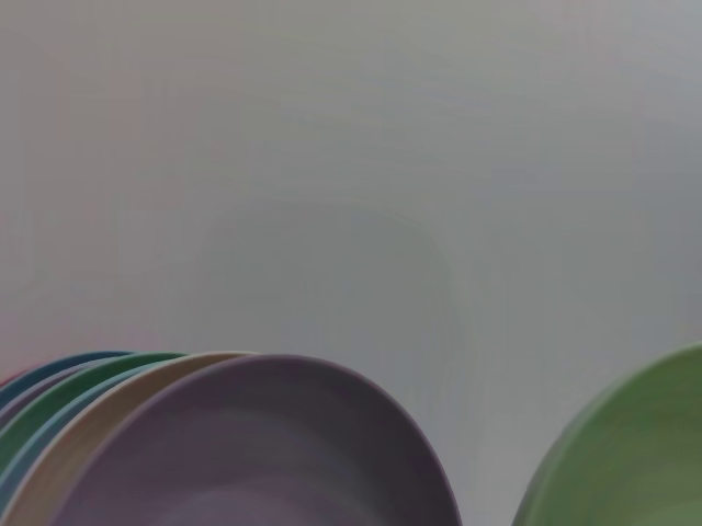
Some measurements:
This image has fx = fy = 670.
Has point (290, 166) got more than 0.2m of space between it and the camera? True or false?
True
